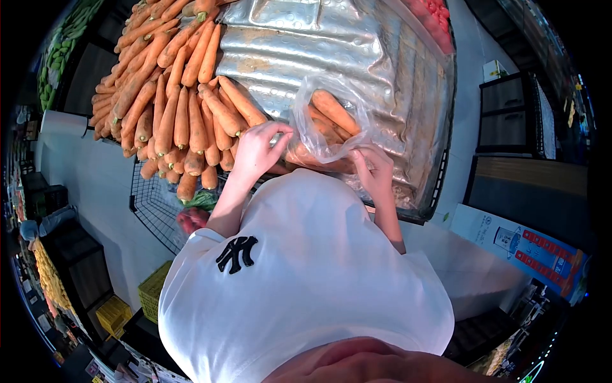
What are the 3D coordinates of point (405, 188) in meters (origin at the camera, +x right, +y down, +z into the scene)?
(0.369, -0.005, 0.646)

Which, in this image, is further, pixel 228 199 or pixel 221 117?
pixel 221 117

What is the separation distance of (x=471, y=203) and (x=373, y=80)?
2.007 meters

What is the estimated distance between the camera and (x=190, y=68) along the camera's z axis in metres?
0.390

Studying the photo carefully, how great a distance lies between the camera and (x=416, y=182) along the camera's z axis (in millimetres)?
609

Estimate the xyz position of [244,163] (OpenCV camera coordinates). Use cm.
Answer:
(-10.8, -4.8, 34.2)

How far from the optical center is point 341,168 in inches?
20.97

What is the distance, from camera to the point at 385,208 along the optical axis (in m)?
0.376

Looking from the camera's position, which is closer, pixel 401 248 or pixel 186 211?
pixel 401 248

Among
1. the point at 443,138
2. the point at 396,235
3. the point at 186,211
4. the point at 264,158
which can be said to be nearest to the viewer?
the point at 264,158

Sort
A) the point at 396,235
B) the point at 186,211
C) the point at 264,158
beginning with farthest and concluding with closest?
1. the point at 186,211
2. the point at 396,235
3. the point at 264,158

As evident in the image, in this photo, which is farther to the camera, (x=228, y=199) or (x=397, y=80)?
(x=397, y=80)

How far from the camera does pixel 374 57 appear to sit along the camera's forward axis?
39.1 cm

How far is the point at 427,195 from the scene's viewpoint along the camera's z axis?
655mm

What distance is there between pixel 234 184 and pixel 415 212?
651 mm

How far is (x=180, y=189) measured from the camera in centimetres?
47.4

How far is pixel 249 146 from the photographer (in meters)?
0.331

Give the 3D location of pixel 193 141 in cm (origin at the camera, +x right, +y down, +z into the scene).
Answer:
(-27.9, -12.2, 42.8)

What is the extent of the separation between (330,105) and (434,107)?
47.6cm

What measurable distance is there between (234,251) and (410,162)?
574 millimetres

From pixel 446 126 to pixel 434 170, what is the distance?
18.8 cm

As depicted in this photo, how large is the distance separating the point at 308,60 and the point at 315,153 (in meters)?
0.257

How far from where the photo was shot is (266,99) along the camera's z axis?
0.506 meters
